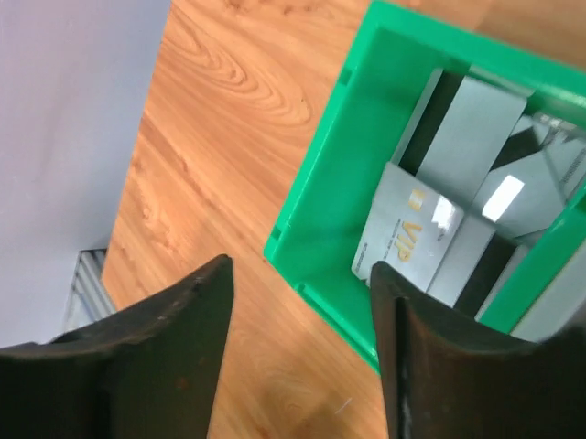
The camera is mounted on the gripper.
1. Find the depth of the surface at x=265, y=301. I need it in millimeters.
About 345 mm
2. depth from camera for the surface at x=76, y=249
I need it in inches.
About 24.1 in
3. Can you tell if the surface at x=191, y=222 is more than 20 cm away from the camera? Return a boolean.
True
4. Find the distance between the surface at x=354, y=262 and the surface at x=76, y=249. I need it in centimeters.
About 50.8 cm
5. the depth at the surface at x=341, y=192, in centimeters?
About 22.1 cm
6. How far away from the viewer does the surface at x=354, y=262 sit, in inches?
About 10.3 in
